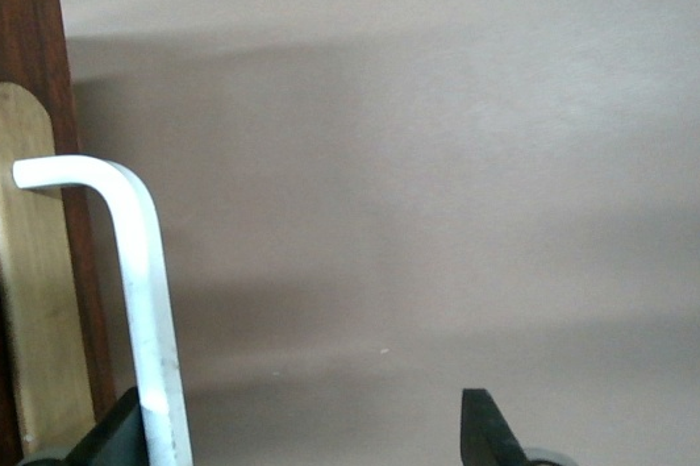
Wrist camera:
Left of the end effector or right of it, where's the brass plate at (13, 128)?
I'd say left.
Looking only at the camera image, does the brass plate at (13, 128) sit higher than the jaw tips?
Yes.
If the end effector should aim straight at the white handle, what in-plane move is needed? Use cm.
Adjust 4.7 cm left and 7.2 cm up.
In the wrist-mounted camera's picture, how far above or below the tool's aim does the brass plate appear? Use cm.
Roughly 9.2 cm up.
